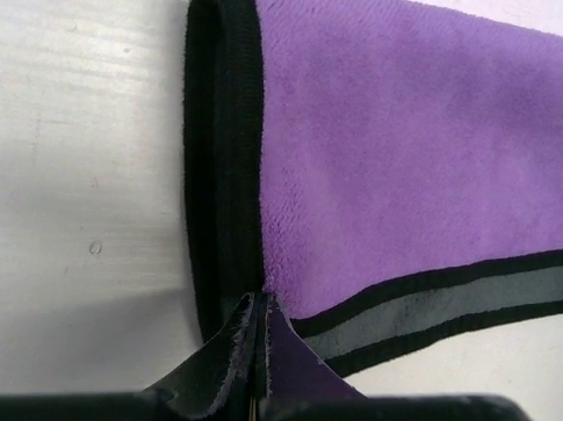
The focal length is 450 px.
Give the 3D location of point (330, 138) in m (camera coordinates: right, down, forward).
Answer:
(0.018, -0.026, 0.165)

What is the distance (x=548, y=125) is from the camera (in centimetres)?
22.2

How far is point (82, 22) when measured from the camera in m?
0.136

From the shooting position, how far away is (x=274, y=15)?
145 mm

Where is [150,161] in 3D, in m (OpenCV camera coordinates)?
(-0.043, -0.016, 0.151)

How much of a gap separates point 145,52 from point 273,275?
0.084 m

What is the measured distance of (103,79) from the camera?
0.141m

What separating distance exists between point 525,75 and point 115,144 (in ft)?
0.583

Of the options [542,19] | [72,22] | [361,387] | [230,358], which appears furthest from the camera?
[542,19]

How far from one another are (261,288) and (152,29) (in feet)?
0.299

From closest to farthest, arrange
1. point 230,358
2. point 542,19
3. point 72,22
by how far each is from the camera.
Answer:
point 230,358 → point 72,22 → point 542,19

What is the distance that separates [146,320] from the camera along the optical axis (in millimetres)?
158

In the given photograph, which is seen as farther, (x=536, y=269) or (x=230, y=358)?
(x=536, y=269)

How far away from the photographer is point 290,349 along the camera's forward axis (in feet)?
0.310

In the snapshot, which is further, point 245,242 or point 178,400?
point 245,242

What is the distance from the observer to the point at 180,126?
0.504 ft

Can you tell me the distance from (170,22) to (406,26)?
0.283ft

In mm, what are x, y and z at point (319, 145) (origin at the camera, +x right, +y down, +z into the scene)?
(14, -23, 163)

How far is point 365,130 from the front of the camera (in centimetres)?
17.3

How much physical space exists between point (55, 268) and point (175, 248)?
3.9 centimetres

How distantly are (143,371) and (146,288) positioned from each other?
31mm

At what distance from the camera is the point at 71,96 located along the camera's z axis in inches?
5.40

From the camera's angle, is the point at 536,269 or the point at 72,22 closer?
the point at 72,22
